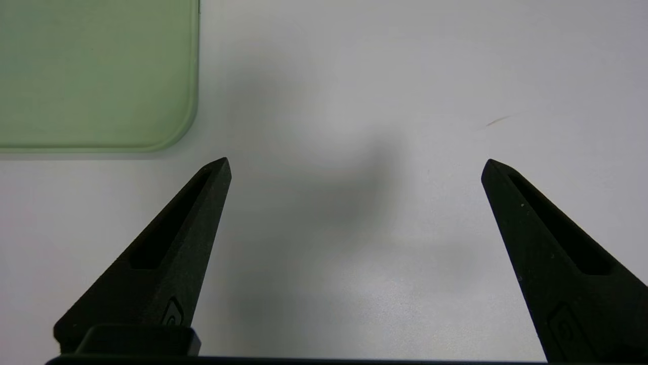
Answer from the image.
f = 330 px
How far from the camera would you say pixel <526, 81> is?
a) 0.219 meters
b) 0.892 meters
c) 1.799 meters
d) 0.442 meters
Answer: a
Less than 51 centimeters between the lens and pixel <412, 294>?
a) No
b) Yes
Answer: b
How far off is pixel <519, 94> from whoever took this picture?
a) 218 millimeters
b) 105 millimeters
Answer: a
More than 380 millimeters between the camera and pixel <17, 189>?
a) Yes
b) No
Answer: b
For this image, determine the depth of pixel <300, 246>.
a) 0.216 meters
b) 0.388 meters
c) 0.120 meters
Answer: a
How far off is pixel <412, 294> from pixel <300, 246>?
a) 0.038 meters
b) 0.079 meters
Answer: b
